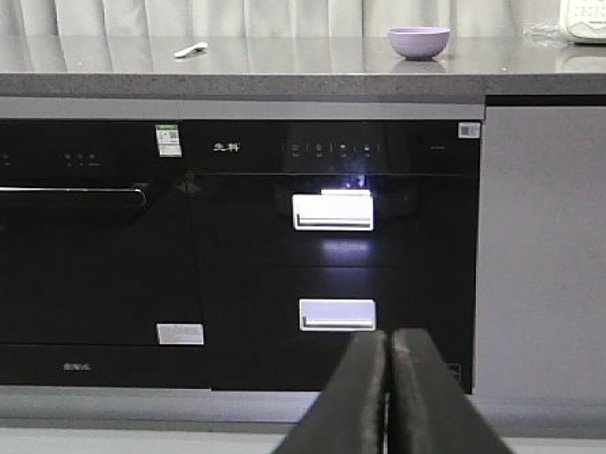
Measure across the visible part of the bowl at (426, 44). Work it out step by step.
True span ≈ 11.4 cm
Edges: (391, 44), (446, 44)
Apparent span = 446 - 391 = 55 px
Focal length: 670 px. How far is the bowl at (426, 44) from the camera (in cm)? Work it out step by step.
Depth = focal length * true span / apparent span = 670 * 11.4 / 55 = 138.9 cm
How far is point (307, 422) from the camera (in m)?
0.09
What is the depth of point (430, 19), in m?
1.82
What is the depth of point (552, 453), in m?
1.46
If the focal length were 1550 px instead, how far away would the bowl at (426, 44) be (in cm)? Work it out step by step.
Depth = focal length * true span / apparent span = 1550 * 11.4 / 55 = 321.3 cm
